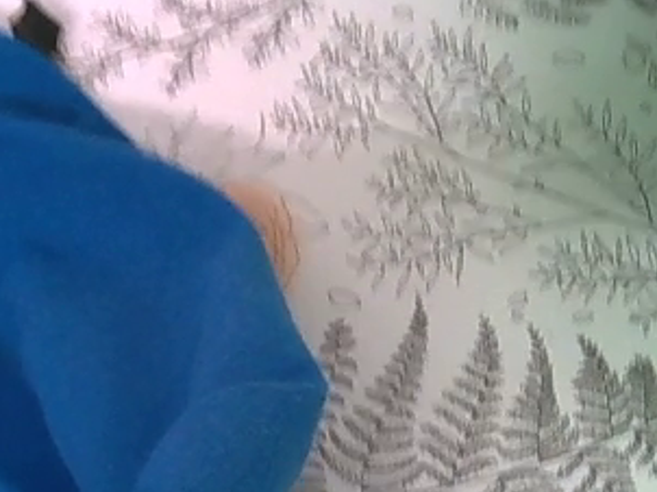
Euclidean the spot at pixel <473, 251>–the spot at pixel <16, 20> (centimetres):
16
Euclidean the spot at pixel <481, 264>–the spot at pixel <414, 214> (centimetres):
2
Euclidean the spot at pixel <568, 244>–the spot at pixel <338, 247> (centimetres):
6
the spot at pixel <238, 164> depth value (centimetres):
25
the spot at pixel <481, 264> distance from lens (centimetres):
24
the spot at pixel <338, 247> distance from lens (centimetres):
25
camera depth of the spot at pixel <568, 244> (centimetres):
24
